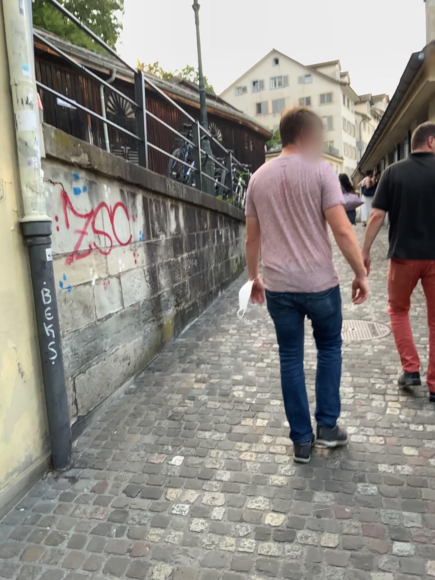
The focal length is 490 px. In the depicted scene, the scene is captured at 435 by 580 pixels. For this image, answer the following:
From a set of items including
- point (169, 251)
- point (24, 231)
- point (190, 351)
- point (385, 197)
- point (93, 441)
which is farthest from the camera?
point (169, 251)

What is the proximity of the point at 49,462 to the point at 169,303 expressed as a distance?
2.33m

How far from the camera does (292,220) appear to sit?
2.44 metres

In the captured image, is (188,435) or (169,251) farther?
(169,251)

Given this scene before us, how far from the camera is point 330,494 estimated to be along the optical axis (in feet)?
7.75

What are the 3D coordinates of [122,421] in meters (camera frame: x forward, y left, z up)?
(3.21, 0.63, -0.88)

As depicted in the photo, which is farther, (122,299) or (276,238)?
(122,299)

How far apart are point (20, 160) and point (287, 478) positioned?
2129mm

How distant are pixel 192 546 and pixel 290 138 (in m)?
1.98

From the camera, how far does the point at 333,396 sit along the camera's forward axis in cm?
261

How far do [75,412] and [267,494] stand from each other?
1323 mm

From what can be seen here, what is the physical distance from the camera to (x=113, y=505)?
2357 millimetres

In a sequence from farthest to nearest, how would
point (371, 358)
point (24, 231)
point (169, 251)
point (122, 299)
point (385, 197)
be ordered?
point (169, 251) → point (371, 358) → point (122, 299) → point (385, 197) → point (24, 231)

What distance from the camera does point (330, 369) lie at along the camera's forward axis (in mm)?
2609

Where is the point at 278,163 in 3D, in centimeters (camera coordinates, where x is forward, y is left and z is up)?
(249, -31, 64)

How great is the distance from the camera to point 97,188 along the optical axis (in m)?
3.42

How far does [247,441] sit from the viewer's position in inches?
113

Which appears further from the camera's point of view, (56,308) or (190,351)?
(190,351)

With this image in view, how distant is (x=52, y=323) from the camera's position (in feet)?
8.48

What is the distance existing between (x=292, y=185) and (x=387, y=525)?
163 cm

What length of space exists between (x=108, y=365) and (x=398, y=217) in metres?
2.22

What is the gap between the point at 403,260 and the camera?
10.3 ft

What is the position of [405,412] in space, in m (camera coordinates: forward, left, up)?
(3.10, -1.19, -0.79)
